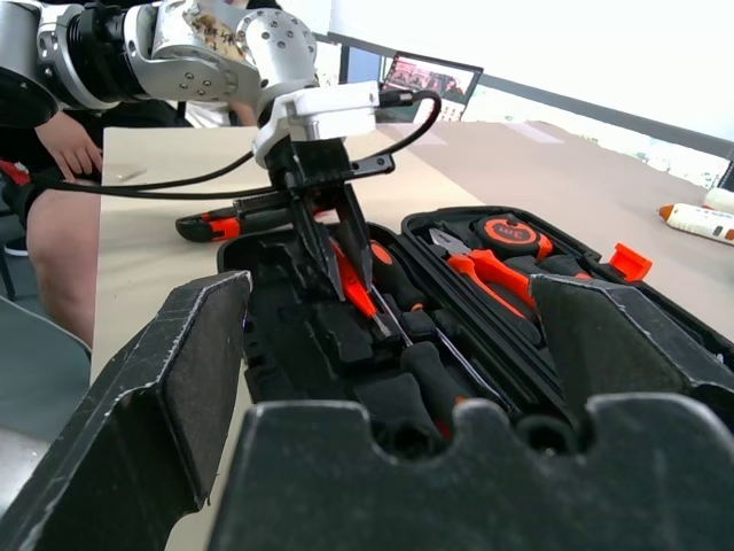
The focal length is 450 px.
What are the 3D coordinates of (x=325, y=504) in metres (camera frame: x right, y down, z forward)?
(-0.003, 0.022, 0.043)

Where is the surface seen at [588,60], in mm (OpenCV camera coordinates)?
(452, -423, 882)

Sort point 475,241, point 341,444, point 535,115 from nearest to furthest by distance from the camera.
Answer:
1. point 341,444
2. point 475,241
3. point 535,115

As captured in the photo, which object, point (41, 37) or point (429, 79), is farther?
point (429, 79)

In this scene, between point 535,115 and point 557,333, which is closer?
point 557,333

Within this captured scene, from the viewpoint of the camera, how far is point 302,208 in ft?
0.957

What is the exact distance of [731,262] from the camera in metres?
0.454

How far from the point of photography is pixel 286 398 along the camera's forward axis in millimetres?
227

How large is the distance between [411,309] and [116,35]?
25.4 centimetres

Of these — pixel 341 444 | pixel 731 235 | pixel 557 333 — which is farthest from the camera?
pixel 731 235

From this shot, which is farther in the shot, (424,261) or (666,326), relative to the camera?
(424,261)

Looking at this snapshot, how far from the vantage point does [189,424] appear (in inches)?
2.55

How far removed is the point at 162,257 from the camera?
35.3cm

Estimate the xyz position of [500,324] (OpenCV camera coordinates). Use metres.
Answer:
(0.086, 0.030, 0.276)

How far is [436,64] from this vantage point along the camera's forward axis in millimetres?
994

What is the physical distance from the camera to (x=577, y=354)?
8.4cm

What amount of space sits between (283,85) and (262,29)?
0.128ft

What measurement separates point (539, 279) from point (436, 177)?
48.3 centimetres

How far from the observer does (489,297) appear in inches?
11.68

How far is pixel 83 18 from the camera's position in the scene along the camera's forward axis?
0.281 meters

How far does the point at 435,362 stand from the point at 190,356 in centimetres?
19.8

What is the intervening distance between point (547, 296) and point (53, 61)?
338 millimetres

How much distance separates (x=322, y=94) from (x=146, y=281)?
19.1cm
